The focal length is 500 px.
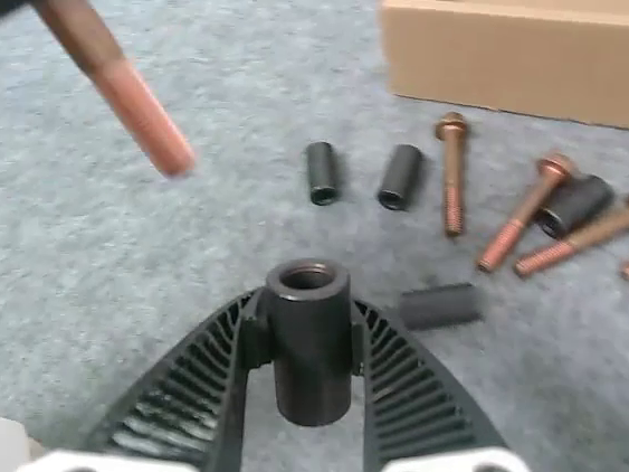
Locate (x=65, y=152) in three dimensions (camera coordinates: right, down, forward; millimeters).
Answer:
(-173, -58, 359)

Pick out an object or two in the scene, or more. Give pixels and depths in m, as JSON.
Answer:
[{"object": "black sleeve", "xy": [306, 362], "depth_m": 0.122}, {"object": "fallen sleeve", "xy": [440, 305], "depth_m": 0.231}]

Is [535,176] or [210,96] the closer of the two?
[535,176]

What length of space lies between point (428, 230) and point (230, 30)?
0.236 meters

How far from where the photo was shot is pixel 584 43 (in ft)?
0.752

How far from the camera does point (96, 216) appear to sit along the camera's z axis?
0.323 m

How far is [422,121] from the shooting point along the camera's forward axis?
0.307 metres

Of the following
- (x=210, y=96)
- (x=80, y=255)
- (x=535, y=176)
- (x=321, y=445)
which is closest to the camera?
(x=321, y=445)

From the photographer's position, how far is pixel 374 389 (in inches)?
3.83

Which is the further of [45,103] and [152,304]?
[45,103]

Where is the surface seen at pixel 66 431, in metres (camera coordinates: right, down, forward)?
(-0.120, 0.095, 0.254)

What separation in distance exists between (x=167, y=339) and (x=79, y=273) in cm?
7.5

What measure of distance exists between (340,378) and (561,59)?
0.203m

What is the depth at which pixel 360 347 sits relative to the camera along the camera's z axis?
0.121 m

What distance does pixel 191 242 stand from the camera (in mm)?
298

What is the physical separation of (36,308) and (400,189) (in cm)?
21.6

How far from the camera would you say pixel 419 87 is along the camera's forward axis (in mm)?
303

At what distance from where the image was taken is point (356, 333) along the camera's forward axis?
122 mm
